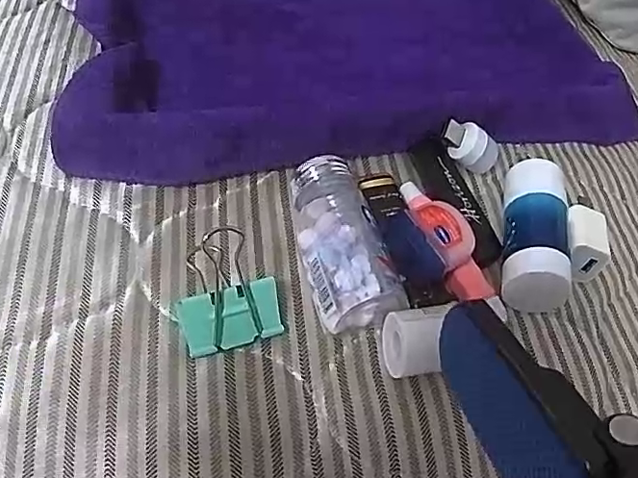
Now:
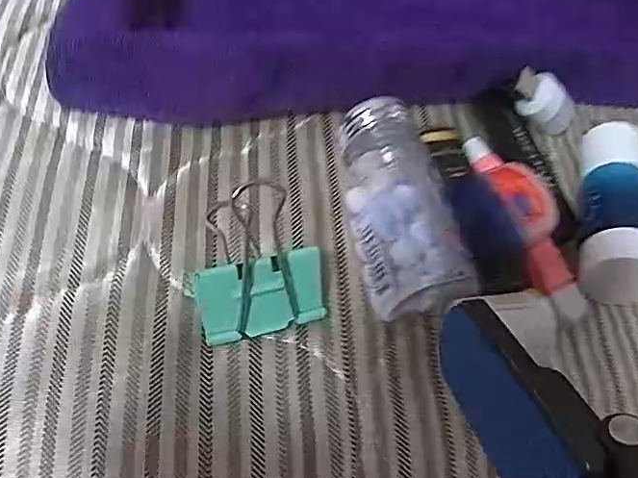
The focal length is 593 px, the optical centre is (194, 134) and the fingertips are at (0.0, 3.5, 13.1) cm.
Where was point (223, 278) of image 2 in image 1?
[200, 304]
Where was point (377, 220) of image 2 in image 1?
[323, 254]
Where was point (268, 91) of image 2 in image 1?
[233, 155]
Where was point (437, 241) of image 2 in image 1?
[373, 268]
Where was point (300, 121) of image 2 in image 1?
[261, 178]
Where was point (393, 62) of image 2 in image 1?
[337, 124]
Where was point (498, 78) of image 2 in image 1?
[433, 129]
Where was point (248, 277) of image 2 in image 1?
[220, 302]
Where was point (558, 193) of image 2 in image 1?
[483, 222]
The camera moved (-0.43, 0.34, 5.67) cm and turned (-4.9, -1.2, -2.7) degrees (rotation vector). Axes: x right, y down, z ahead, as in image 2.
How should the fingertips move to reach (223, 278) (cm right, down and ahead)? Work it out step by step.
In image 1: (200, 304)
Lens distortion: too large to triangulate
Depth by eye ~ 18.5 cm
Right of the camera = (x - centre x) * depth / focal length = (223 - 194) * 18.5 / 593 = 0.9 cm
Down from the camera = (y - centre y) * depth / focal length = (278 - 134) * 18.5 / 593 = 4.5 cm
From the fingertips = (right, down, depth) - fingertips = (0.9, 4.5, 18.5) - (0.0, 3.5, 13.1) = (0.9, 1.0, 5.4) cm
Between the fingers? no
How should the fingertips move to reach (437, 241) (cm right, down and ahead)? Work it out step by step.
In image 1: (373, 268)
Lens distortion: too large to triangulate
Depth by eye ~ 18.2 cm
Right of the camera ~ 8.0 cm
Down from the camera ~ 3.6 cm
From the fingertips = (right, down, depth) - fingertips = (8.0, 3.6, 18.2) - (0.0, 3.5, 13.1) = (8.0, 0.1, 5.1) cm
Between the fingers? no
